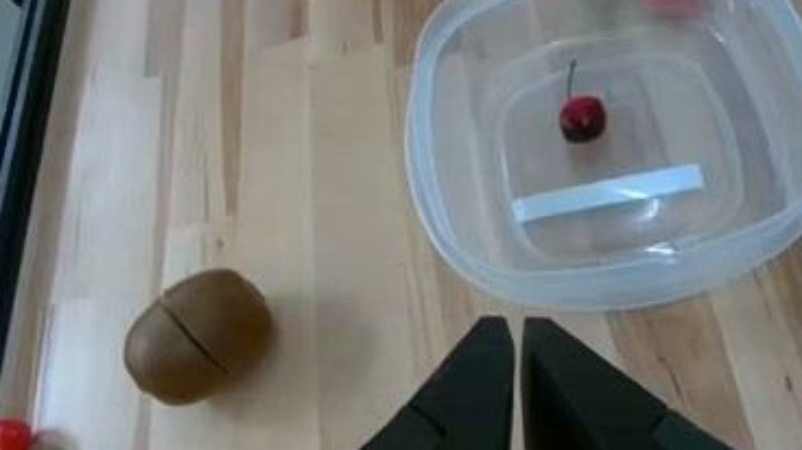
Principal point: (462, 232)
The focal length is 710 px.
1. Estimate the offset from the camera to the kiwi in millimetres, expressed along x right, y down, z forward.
-110, 43, 299
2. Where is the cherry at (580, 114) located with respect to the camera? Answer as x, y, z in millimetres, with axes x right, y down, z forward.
56, -56, 337
